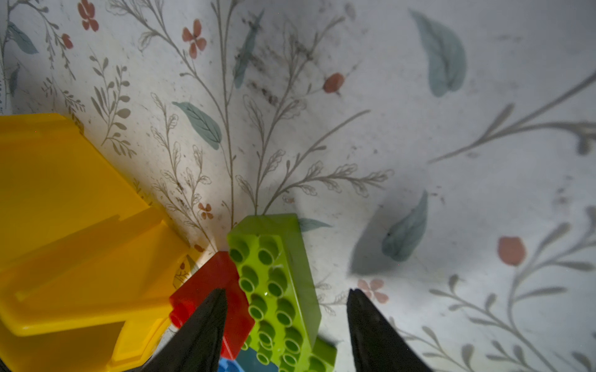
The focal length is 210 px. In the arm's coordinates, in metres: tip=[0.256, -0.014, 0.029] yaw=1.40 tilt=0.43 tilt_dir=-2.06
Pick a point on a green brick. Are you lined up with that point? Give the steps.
Green brick: pixel (274, 273)
Going straight down, the gripper lands at: (292, 296)
Offset right in the image ≈ -0.009 m
Offset up in the image ≈ 0.011 m
Image right, in the arm's axes = (cos(yaw), sin(yaw)) = (cos(1.40), sin(1.40)) = (0.170, 0.985)
Image up, in the arm's axes = (-sin(yaw), cos(yaw)) = (-0.985, 0.170)
Move = offset right × image right + offset up × image up = -0.009 × (0.170, 0.985) + 0.011 × (-0.985, 0.170) = (-0.012, -0.007) m
Target = tip + move = (0.256, -0.014) + (-0.012, -0.007) = (0.244, -0.021) m
Length of the move = √((-0.012)² + (-0.007)²) = 0.014 m
Lined up (within 0.02 m)? 0.014 < 0.02, so yes
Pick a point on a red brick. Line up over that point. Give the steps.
Red brick: pixel (209, 283)
Going straight down, the gripper lands at: (292, 296)
Offset right in the image ≈ -0.047 m
Offset up in the image ≈ -0.007 m, after correcting for the viewing angle (in raw pixels, the point is above the landing spot)
Image right, in the arm's axes = (cos(yaw), sin(yaw)) = (cos(1.40), sin(1.40)) = (0.170, 0.985)
Image up, in the arm's axes = (-sin(yaw), cos(yaw)) = (-0.985, 0.170)
Move = offset right × image right + offset up × image up = -0.047 × (0.170, 0.985) + (-0.007) × (-0.985, 0.170) = (-0.001, -0.047) m
Target = tip + move = (0.256, -0.014) + (-0.001, -0.047) = (0.255, -0.061) m
Length of the move = √((-0.001)² + (-0.047)²) = 0.047 m
Lined up already (within 0.02 m)? 0.047 ≥ 0.02, so no
